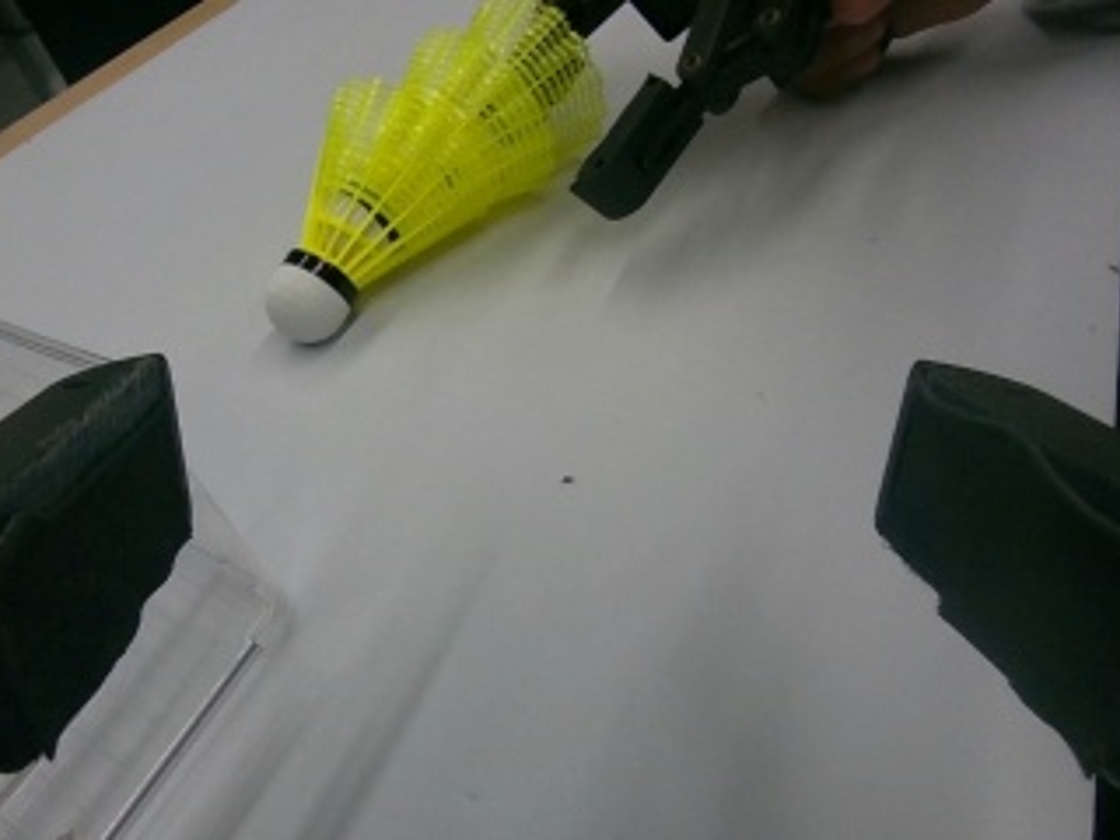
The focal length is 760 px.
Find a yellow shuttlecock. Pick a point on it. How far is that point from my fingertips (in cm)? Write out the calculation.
Where the fingertips would meet: at (548, 463), depth ≈ 11.2 cm
Yellow shuttlecock: at (446, 145), depth ≈ 24.7 cm
Ahead = object depth - fingertip depth = 24.7 - 11.2 = 13.5 cm
Right of the fingertips ≈ -2.0 cm
Down from the fingertips ≈ -9.6 cm
Straight-line distance = √(ahead² + right² + down²) = √(13.5² + (-2.0)² + (-9.6)²) = 16.7 cm
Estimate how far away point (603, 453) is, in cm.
19.8
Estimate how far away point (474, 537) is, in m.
0.188
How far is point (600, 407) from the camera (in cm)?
20.9
